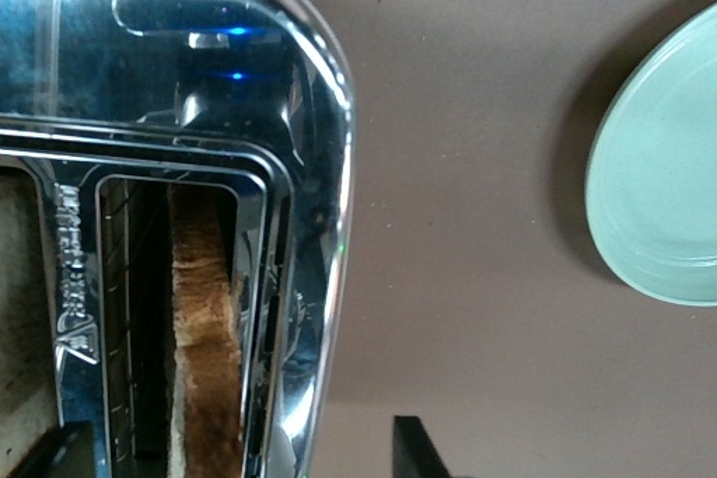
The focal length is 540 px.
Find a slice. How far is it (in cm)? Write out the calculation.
Position in the image: (206, 412)
Edge pixels: (174, 372), (240, 373)
Apparent size = √((240 − 174)² + (373 − 372)²) = 66 px
Actual size ≈ 1.6 cm
Distance = focal length × actual size ÷ apparent size = 540 × 1.6 ÷ 66 = 13.1 cm
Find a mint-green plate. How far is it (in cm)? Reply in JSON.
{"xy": [657, 159], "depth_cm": 32.1}
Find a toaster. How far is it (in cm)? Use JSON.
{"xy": [112, 62], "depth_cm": 12.3}
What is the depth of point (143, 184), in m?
0.17
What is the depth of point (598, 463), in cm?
44.0
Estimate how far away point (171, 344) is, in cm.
17.7
